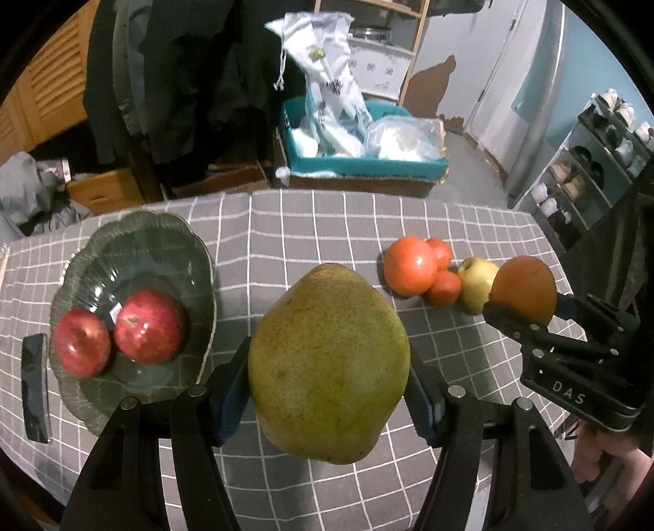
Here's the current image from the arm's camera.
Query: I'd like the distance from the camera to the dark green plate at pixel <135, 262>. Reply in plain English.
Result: It's about 24.1 cm away.
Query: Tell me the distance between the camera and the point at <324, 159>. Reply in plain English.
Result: Estimated at 41.2 cm.
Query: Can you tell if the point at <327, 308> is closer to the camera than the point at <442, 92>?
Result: Yes
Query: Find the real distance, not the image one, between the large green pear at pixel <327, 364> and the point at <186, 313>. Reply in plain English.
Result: Estimated: 20.4 cm.
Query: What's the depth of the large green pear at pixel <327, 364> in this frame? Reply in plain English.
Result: 7.2 cm, roughly.
